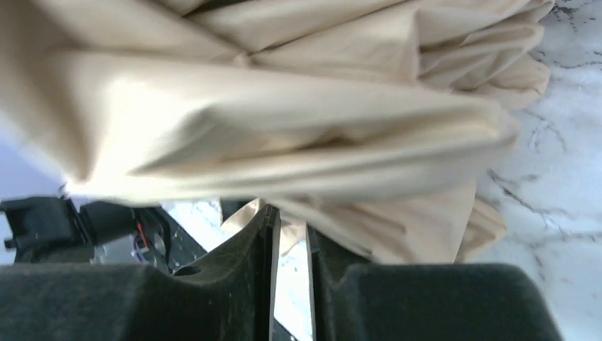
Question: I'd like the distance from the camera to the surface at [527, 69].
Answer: about 10.2 centimeters

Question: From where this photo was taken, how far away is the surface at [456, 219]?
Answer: about 11.3 centimeters

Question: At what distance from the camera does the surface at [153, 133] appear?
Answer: about 7.1 centimeters

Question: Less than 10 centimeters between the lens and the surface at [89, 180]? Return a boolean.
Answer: true

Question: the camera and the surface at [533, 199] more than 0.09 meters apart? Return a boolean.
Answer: true

